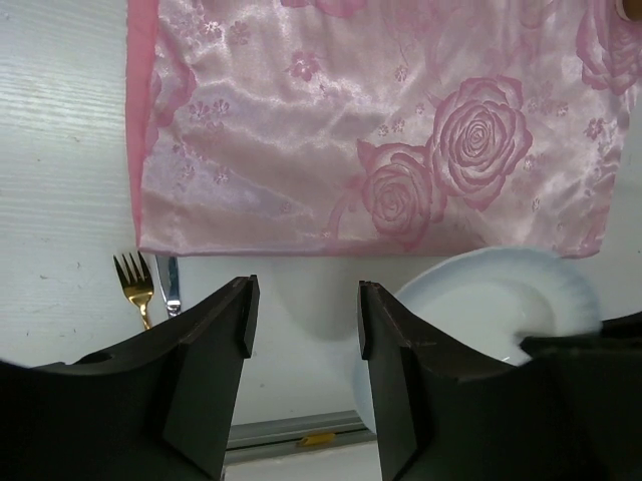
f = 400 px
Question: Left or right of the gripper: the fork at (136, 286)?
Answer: Left.

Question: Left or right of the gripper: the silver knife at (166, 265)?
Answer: Left.

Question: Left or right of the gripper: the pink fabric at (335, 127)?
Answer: Right.

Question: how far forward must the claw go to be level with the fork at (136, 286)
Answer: 9.8 centimeters.

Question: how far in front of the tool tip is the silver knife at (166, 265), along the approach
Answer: 11.5 centimeters.

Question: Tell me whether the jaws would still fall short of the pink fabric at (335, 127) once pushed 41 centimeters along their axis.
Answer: No.

